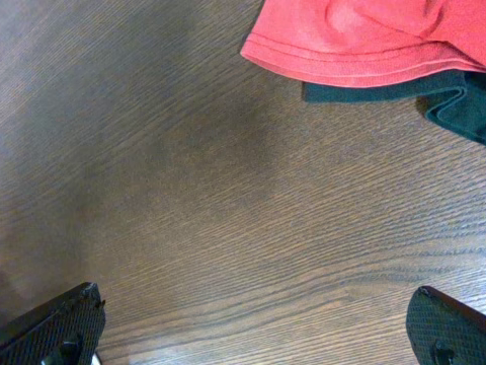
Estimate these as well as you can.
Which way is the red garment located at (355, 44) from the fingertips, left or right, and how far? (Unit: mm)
62 mm to the right

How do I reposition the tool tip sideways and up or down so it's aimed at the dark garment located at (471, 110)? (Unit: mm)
122 mm to the right, 31 mm up

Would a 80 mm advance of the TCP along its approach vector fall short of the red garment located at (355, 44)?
yes

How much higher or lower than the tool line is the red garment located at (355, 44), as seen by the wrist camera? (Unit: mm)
64 mm up

